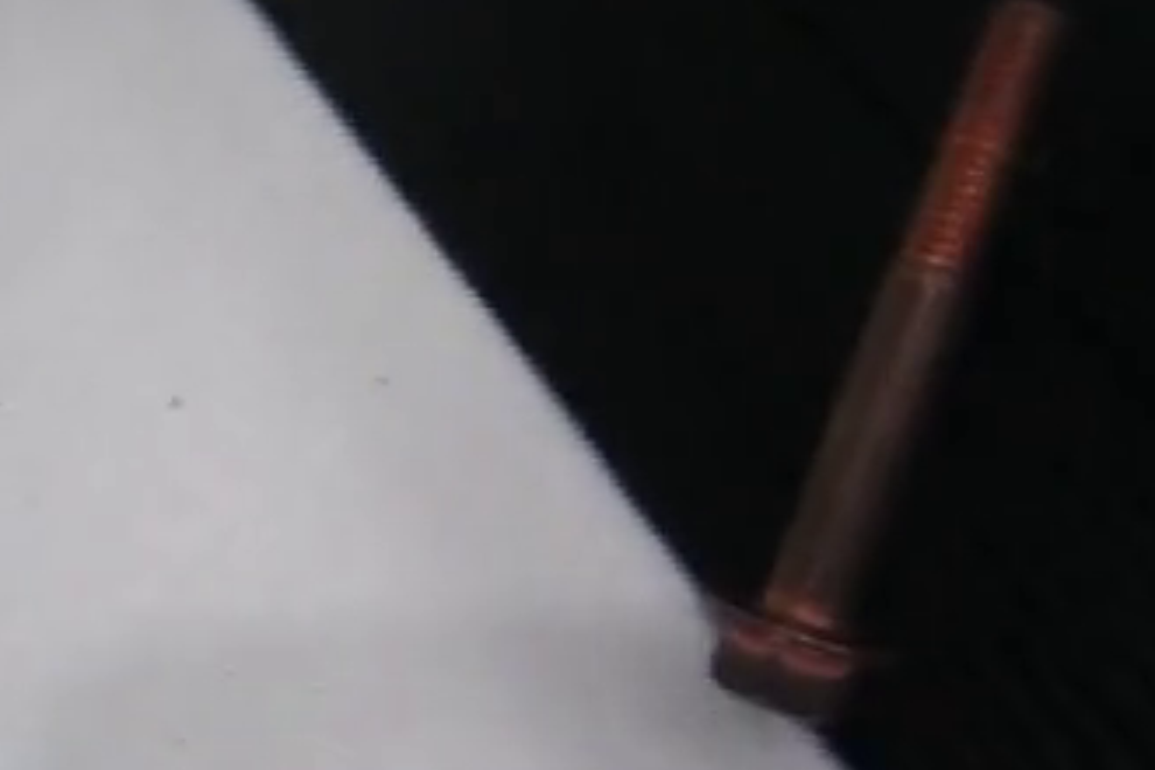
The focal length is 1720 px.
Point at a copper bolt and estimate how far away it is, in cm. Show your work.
Pixel: (897, 383)
Opposite edges: (766, 706), (988, 20)
Size in pixels = √((988 - 766)² + (706 - 20)²) = 721 px
True size ≈ 8.2 cm
Distance = focal length × true size / size in pixels = 1720 × 8.2 / 721 = 19.6 cm
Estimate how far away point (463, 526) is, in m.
0.218
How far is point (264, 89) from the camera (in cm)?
23.9
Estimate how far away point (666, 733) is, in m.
0.204
